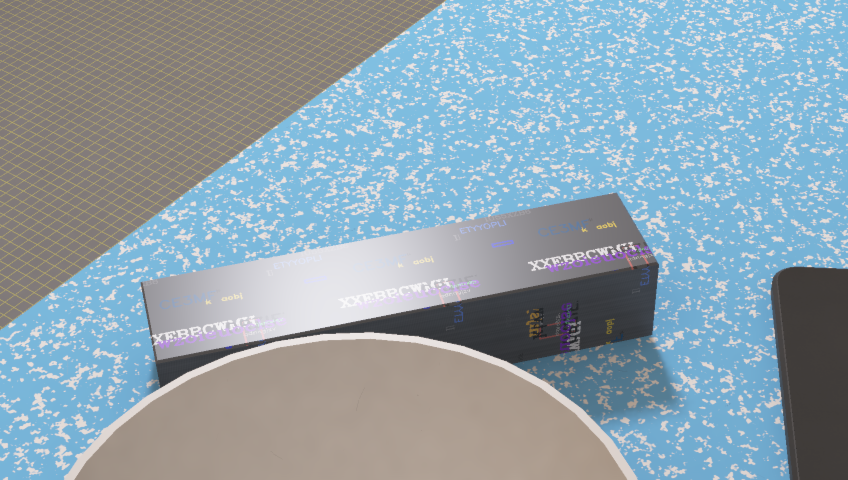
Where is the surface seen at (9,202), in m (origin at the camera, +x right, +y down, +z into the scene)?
(-0.450, -0.041, 1.694)

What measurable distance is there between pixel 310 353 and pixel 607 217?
0.137 meters

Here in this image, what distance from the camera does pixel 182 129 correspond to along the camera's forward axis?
179.0 cm

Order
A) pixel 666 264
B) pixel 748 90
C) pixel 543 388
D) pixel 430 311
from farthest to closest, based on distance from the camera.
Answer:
pixel 748 90
pixel 666 264
pixel 430 311
pixel 543 388

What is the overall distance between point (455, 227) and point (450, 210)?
67 mm

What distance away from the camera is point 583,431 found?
48.7 centimetres

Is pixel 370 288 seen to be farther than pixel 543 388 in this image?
Yes

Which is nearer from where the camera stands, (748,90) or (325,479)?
(325,479)

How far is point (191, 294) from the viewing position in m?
0.562

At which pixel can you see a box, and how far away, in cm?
(426, 289), 56.1 cm

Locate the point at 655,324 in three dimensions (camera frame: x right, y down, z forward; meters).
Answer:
(0.089, 0.032, 0.597)

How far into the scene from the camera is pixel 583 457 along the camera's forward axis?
49.0cm

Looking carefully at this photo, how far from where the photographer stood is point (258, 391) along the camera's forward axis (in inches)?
20.44

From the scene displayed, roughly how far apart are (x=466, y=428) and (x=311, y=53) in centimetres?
142.5

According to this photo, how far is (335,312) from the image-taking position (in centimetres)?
55.2

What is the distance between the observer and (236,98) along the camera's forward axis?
1835 millimetres

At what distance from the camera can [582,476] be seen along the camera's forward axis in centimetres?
49.1

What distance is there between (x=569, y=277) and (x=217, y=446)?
0.141 m
